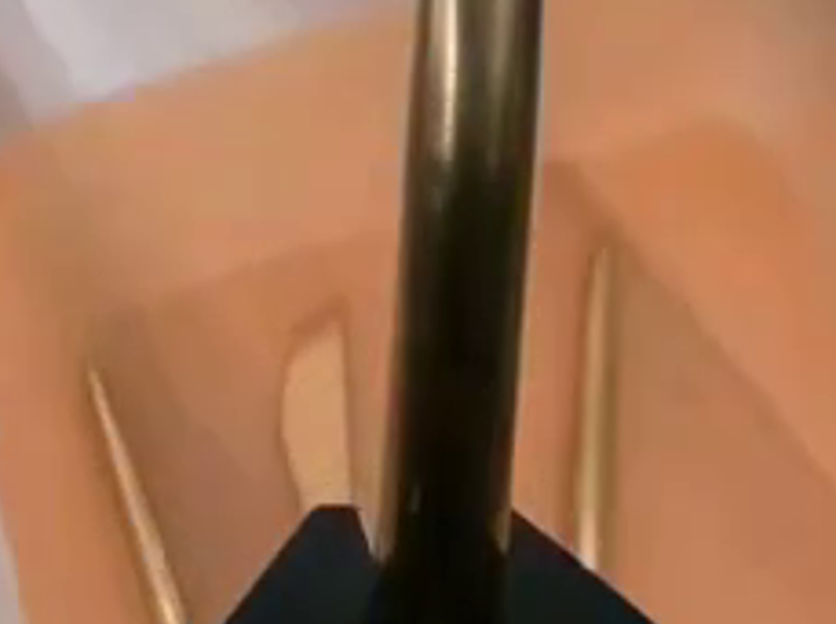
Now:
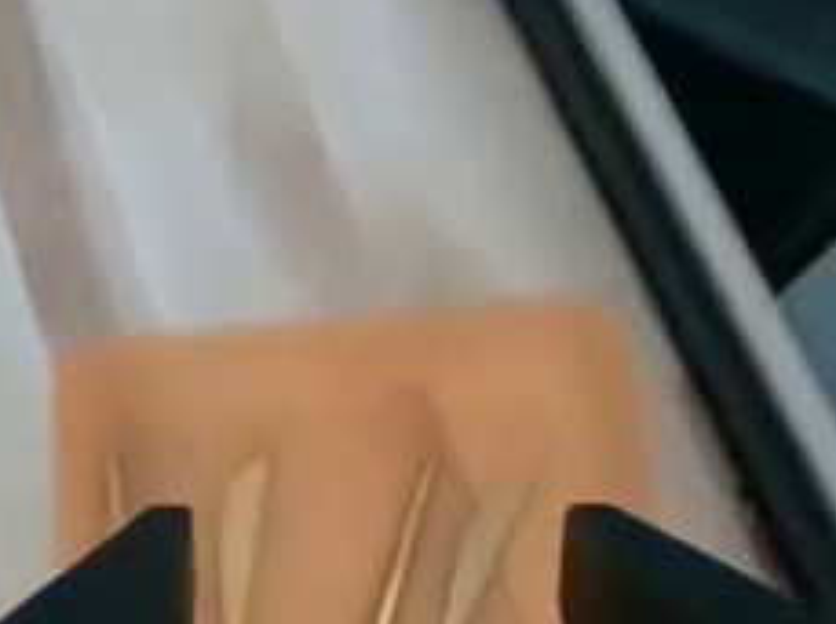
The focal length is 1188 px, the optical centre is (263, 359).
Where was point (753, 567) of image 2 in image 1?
out of view
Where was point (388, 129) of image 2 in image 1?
out of view
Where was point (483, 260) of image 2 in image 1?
out of view
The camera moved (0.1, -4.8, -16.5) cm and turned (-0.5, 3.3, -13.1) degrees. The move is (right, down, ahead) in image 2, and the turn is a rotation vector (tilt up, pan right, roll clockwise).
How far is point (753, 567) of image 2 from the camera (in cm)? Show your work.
In image 1: out of view, so can't triangulate
Depth by eye ≈ 41.2 cm
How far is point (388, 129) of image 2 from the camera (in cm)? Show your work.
In image 1: out of view, so can't triangulate
Depth by eye ≈ 48.1 cm
